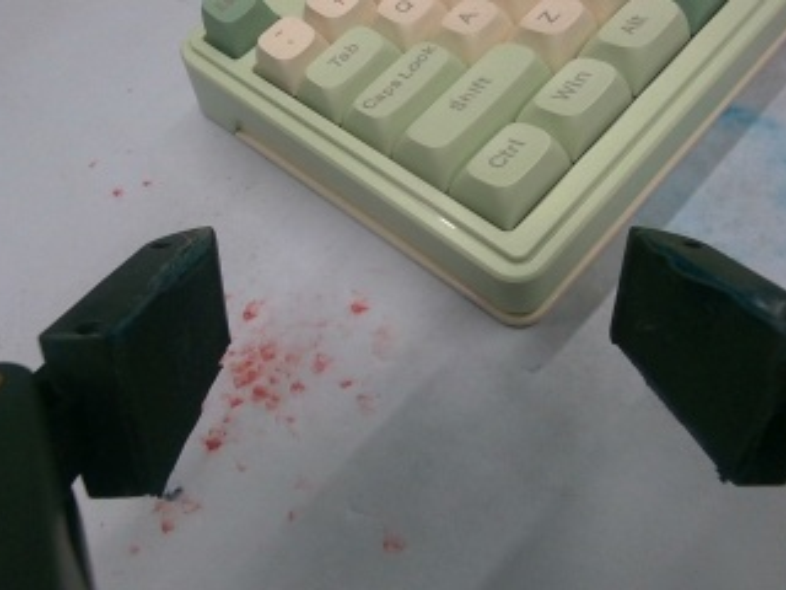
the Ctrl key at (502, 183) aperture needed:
0.022 metres
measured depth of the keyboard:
0.124 metres
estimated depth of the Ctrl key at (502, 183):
0.113 metres
